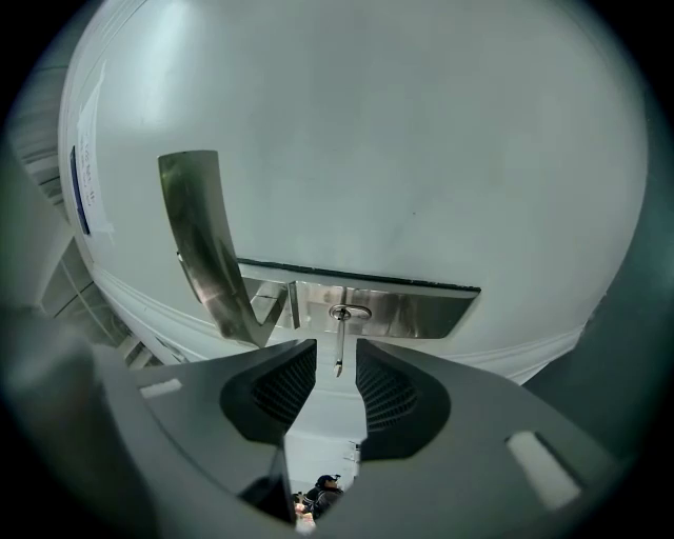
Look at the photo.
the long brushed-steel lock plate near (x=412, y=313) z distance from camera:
13.2 centimeters
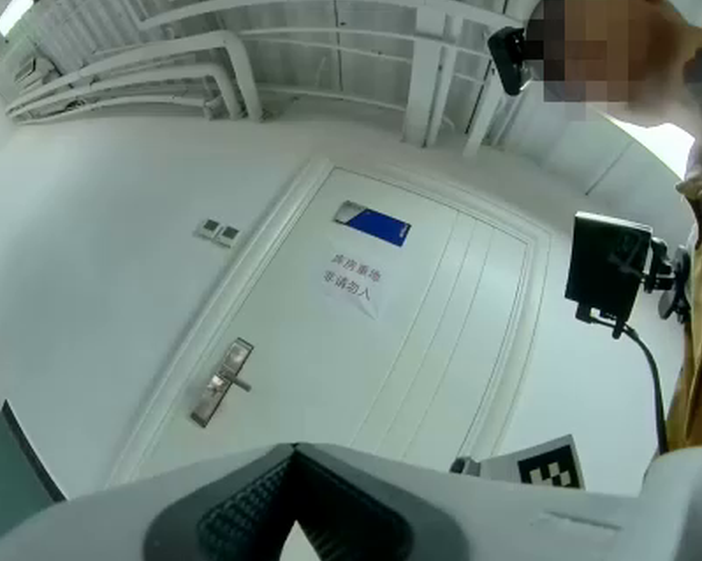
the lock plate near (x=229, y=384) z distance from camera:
77.0 centimeters
